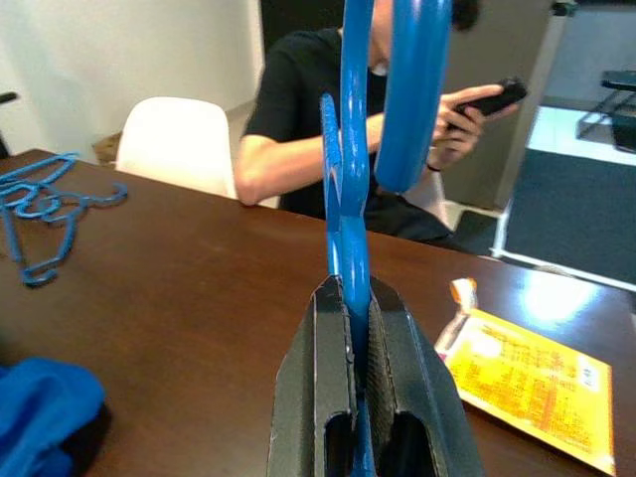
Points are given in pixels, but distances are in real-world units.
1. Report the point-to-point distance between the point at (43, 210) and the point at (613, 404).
Approx. 789 millimeters.
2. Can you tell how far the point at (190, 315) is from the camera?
Approx. 435 millimeters.
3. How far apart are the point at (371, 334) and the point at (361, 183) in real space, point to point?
Approx. 37 millimeters.
